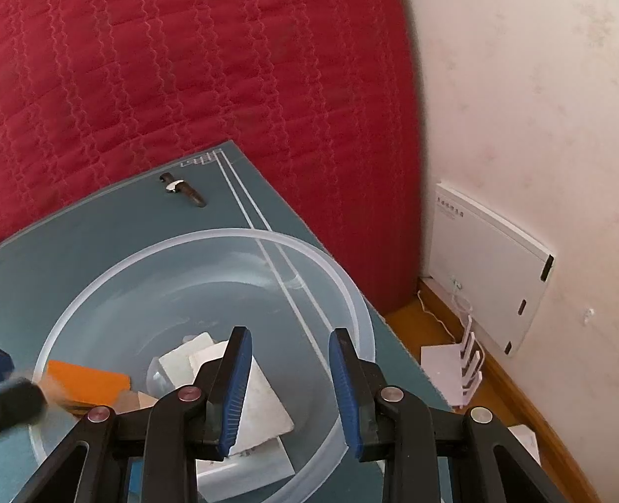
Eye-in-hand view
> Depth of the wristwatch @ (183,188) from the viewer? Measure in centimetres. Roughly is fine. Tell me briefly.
Approximately 39 centimeters.
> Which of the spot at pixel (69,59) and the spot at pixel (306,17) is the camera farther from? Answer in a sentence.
The spot at pixel (306,17) is farther.
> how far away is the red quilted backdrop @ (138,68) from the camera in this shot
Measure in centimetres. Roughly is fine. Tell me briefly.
Depth: 45 centimeters.
